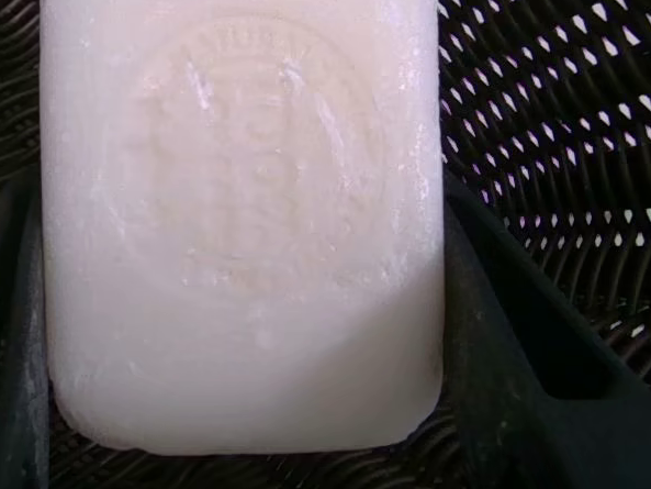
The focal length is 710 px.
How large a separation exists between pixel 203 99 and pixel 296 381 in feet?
0.14

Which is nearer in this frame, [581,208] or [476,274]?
[476,274]

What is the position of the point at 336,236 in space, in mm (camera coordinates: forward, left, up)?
(107, -1, 1)

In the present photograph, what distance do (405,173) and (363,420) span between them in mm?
38

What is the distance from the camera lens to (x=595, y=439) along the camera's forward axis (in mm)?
85

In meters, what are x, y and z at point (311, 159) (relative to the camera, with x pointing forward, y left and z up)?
(0.105, 0.002, 0.012)

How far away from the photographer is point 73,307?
0.331ft

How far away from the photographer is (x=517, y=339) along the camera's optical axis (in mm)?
98

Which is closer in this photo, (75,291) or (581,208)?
(75,291)

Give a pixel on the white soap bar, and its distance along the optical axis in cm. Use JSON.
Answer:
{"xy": [242, 165], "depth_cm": 10.3}

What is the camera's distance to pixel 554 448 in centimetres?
8.3

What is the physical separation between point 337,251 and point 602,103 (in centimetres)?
10.2

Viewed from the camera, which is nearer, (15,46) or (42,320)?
(42,320)

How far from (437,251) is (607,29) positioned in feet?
0.29

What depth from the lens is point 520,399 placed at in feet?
0.29

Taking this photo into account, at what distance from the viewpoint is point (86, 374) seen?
4.00 inches

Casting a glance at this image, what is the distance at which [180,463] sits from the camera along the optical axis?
0.661ft

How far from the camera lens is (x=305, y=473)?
0.586 feet
